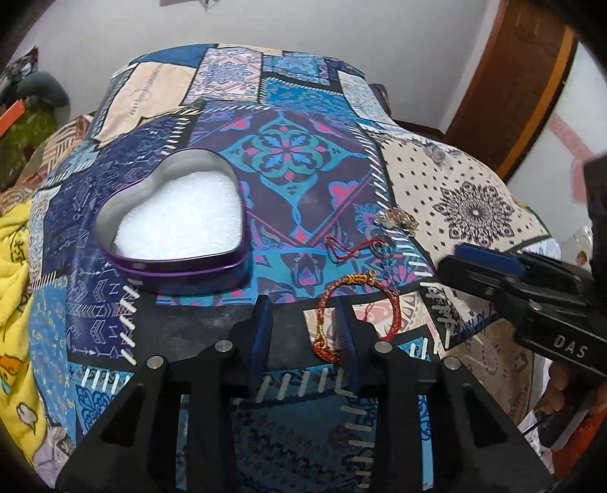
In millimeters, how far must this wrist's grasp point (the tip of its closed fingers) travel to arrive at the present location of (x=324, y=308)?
12

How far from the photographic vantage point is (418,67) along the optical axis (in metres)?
1.208

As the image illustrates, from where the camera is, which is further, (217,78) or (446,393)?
(217,78)

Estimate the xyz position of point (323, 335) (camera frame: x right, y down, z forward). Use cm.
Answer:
(1.0, 4.9, 11.9)

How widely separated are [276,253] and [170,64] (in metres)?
0.611

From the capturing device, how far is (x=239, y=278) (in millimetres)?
125

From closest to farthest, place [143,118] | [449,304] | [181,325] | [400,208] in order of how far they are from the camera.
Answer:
[181,325]
[449,304]
[400,208]
[143,118]

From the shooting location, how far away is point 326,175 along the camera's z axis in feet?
0.650

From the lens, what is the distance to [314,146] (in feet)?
0.677

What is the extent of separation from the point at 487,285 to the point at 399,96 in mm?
1892

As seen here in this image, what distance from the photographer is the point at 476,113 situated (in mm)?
1304

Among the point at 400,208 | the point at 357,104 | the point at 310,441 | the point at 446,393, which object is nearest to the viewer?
the point at 446,393

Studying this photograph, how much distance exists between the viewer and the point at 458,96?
1.413 metres

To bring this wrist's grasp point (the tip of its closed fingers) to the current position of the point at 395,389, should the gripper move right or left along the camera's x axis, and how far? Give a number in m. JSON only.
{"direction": "right", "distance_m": 0.027}

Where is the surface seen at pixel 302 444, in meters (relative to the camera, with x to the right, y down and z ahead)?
(-0.001, 0.095, 0.080)

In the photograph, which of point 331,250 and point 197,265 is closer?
point 197,265

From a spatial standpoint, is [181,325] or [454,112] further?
[454,112]

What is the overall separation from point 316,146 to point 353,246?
10.2cm

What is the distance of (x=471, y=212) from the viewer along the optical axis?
217 mm

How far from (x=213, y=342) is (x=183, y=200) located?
0.086 metres

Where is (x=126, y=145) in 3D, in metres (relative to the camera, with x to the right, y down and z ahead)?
(-0.183, -0.102, 0.171)

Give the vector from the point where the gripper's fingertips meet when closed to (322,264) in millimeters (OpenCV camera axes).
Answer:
(12, -22, 24)

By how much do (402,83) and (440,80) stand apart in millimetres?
396

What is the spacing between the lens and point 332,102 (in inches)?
19.49

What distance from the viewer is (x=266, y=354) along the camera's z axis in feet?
0.299

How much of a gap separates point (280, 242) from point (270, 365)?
0.079 meters

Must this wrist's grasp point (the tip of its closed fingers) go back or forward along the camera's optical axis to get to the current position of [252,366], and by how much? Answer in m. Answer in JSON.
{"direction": "back", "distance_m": 0.060}
